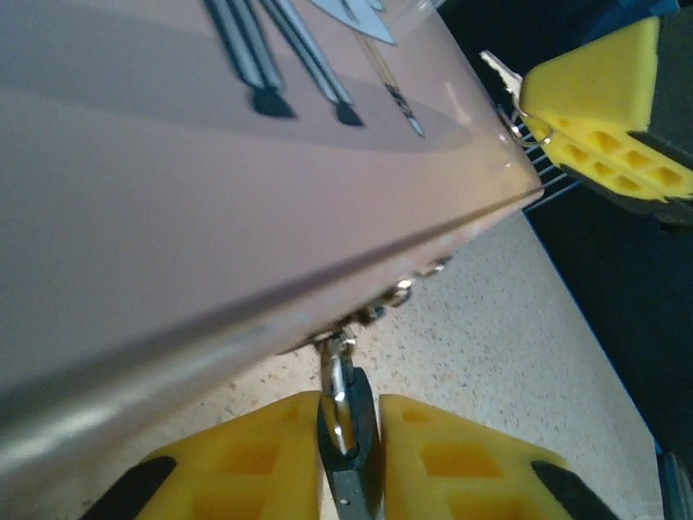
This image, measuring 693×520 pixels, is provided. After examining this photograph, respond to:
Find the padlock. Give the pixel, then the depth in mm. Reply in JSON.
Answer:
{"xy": [349, 485], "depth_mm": 71}

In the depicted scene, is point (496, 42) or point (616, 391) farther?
point (496, 42)

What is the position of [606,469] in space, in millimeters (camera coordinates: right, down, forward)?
(204, 164, 326)

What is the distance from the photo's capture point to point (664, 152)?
0.415 feet

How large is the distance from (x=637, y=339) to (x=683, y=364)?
0.182ft

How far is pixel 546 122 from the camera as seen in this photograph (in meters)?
0.15

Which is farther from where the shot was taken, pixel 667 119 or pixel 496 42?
pixel 496 42

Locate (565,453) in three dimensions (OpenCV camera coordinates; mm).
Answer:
(148, 130, 281)

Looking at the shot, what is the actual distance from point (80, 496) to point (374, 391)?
0.10 m

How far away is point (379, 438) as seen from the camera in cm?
7.9

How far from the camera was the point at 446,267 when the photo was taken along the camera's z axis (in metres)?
0.28

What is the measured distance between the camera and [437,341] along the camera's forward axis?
22.3cm

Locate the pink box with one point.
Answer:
[217, 184]

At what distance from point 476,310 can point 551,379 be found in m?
0.11

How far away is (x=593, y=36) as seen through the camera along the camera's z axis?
0.54 metres

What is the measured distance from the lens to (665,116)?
123 millimetres

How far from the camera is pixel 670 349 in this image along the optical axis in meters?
0.53

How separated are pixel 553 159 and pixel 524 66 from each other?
0.52m

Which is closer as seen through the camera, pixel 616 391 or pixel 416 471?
pixel 416 471
